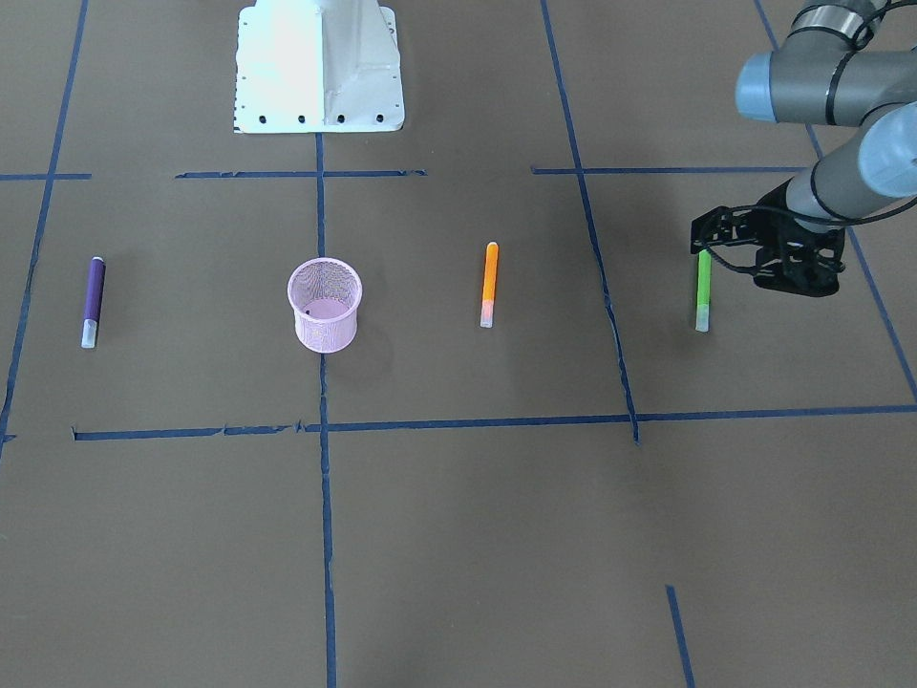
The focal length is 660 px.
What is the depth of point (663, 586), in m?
0.774
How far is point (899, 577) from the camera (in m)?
0.786
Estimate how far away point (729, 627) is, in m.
0.756
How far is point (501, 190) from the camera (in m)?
1.004
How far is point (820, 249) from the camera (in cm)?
71.2
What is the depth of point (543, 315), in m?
0.915
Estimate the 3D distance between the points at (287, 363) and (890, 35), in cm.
124.0
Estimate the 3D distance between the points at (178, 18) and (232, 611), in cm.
94.9
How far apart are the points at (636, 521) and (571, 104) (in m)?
0.662
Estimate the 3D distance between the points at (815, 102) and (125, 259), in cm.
85.8
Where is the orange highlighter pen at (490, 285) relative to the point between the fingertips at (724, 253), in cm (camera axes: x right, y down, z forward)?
-31.4, 4.1, 2.3
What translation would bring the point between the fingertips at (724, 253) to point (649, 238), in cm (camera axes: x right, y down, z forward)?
-7.1, -3.3, 7.5
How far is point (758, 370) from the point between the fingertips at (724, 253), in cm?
16.4
